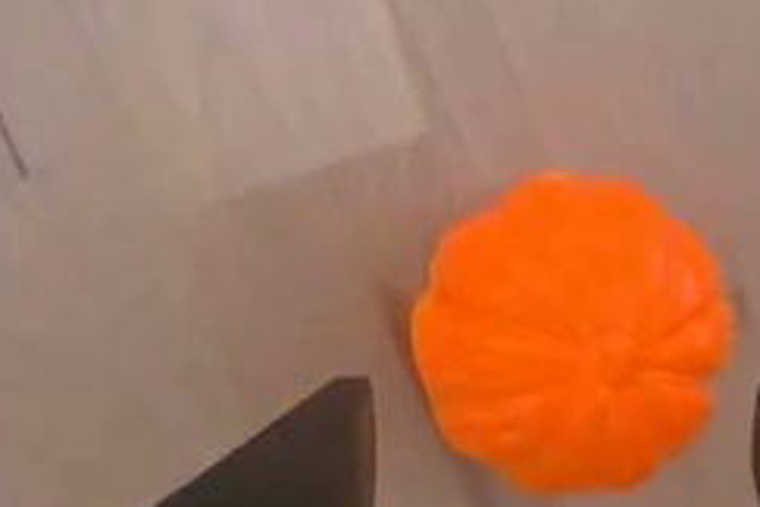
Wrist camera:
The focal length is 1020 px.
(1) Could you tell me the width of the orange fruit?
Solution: 1.9 inches
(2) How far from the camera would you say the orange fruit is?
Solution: 5.9 inches
